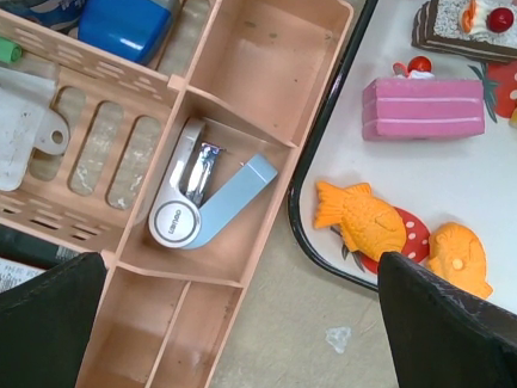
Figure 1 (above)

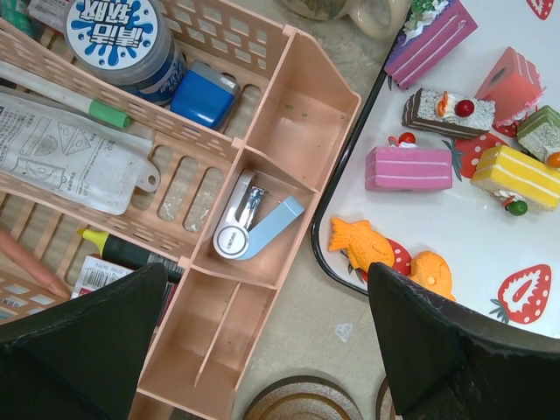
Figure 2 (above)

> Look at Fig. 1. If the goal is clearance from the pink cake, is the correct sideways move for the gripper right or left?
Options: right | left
left
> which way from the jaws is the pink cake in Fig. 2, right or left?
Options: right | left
right
